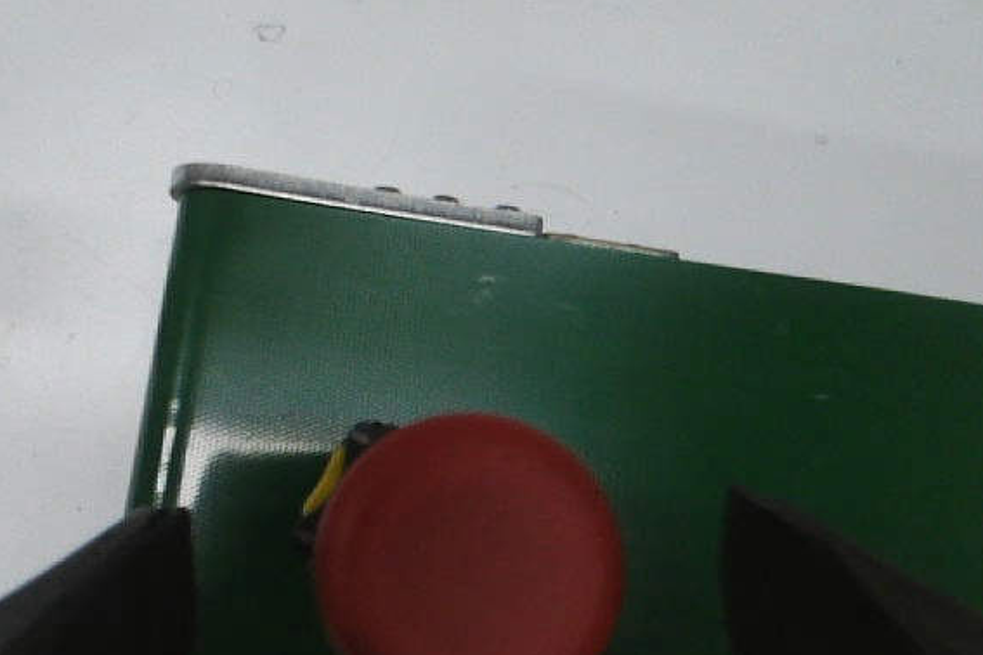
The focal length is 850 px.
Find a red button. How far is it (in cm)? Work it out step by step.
Location: (472, 550)
Endpoints: (314, 570), (623, 570)
Apparent size = 623 - 314 = 309 px
Physical size ≈ 4.2 cm
Depth = focal length * physical size / apparent size = 850 * 4.2 / 309 = 11.6 cm
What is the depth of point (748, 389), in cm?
19.1
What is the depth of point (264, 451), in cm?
17.3
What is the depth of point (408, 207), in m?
0.185
